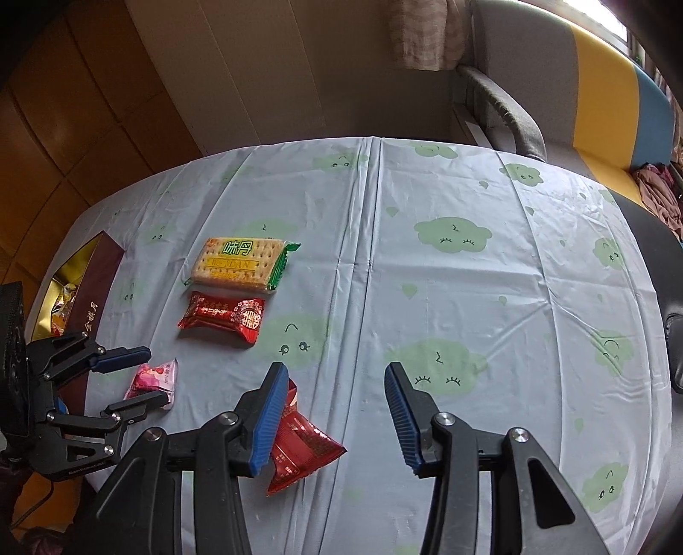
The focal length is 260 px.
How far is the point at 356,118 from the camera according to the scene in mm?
1028

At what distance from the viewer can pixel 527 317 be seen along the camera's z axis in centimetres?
16.6

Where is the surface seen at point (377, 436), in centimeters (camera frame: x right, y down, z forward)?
(2.7, 8.8, 15.0)

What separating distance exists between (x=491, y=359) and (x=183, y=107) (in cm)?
169.3

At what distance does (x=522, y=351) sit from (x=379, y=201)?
19.0 cm

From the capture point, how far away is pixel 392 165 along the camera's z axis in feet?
0.894

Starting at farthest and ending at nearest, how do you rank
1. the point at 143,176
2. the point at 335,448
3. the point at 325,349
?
the point at 143,176, the point at 325,349, the point at 335,448

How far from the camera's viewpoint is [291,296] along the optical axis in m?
0.212

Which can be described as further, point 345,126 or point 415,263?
point 345,126

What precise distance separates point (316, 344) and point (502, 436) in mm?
141

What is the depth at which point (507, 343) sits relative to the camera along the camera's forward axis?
6.36 inches

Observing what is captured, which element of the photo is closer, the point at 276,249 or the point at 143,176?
the point at 276,249

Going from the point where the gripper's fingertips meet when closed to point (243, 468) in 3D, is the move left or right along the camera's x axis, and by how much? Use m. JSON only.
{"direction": "left", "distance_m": 0.027}

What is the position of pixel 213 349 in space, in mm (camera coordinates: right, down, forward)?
(-102, 43, 199)

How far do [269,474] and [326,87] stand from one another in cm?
130.6

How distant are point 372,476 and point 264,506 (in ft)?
0.254

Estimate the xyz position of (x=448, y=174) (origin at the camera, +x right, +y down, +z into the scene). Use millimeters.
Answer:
(127, -139, 253)

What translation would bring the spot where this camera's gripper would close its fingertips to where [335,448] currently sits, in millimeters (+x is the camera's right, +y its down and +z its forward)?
(-1, 47, 0)

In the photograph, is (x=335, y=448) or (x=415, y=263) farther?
(x=415, y=263)

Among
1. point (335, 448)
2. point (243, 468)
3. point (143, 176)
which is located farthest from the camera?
point (143, 176)

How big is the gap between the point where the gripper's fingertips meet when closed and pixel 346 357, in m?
0.052

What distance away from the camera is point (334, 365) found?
7.05 inches

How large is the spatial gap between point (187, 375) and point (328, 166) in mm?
273

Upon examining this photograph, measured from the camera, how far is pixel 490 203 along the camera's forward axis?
0.225 m

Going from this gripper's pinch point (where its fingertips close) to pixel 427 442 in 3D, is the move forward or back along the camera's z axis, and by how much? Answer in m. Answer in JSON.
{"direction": "back", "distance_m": 0.062}

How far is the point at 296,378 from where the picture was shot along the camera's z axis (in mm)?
178

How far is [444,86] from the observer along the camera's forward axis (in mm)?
767
